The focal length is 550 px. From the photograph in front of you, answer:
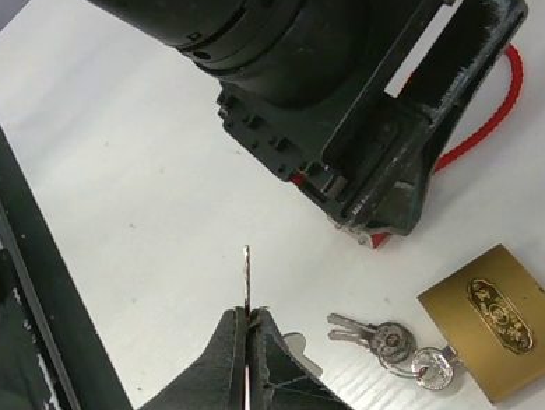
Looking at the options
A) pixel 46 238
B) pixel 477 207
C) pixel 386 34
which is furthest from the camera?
pixel 46 238

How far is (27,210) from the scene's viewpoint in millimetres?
451

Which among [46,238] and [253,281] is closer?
[253,281]

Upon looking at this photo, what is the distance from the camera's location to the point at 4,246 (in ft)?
1.430

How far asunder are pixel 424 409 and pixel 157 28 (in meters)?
0.191

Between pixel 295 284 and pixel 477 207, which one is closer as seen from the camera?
pixel 477 207

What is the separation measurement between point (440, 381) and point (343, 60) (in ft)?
0.469

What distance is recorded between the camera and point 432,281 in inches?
10.50

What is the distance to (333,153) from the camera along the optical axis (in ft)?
0.673

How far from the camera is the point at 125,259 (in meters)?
0.369

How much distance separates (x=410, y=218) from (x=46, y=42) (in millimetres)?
462

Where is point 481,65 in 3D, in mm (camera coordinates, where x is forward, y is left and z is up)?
(198, -73, 48)

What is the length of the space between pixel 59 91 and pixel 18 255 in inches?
6.66

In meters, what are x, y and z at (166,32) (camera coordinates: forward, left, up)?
(0.163, 0.031, 0.050)

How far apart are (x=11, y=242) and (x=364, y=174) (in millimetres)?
340

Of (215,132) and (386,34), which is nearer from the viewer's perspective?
(386,34)

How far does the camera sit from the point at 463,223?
0.274 metres

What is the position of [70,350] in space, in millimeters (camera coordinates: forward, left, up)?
(356, 136, -98)

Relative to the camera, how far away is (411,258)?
277 millimetres

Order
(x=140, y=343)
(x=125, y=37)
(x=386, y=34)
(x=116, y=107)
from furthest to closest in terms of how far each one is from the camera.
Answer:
1. (x=125, y=37)
2. (x=116, y=107)
3. (x=140, y=343)
4. (x=386, y=34)

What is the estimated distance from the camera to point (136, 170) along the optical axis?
408 mm

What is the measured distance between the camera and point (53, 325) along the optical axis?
1.227 ft

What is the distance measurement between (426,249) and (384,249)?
0.071 feet
